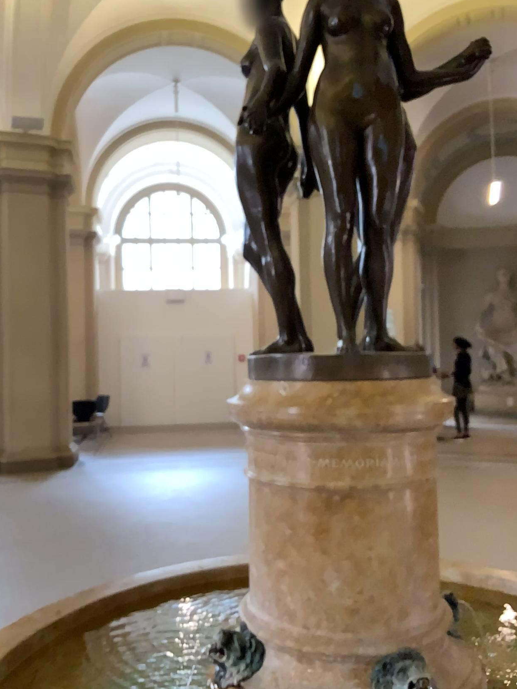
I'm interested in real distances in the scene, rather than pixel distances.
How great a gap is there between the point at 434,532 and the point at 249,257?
0.77 meters

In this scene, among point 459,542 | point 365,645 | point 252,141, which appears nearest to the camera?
point 365,645

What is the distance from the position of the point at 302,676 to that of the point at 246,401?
23.0 inches

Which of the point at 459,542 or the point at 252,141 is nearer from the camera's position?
the point at 252,141

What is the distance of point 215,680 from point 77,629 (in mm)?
710

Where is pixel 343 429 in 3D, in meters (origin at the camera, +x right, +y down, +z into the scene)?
(0.18, 0.18, 1.40)

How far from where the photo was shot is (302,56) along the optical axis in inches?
61.2

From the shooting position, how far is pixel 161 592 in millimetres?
2303

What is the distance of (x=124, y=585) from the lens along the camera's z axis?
2.24m

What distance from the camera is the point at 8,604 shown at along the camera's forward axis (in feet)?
13.8

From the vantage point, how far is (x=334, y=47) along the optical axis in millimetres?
1458

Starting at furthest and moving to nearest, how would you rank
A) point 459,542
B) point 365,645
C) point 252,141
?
point 459,542 > point 252,141 > point 365,645

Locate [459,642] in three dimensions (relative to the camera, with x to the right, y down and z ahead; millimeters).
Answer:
(476, 705, 1607)

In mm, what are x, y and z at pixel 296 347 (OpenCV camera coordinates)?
(93, 9, 1651)

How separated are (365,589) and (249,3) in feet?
4.56

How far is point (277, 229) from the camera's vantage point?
163cm

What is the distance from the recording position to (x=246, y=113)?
1479mm

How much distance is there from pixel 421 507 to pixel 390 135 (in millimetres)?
817

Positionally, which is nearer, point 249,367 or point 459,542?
point 249,367

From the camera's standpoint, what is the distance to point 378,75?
145 cm

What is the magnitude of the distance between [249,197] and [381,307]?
0.41m

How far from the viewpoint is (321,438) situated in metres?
1.42
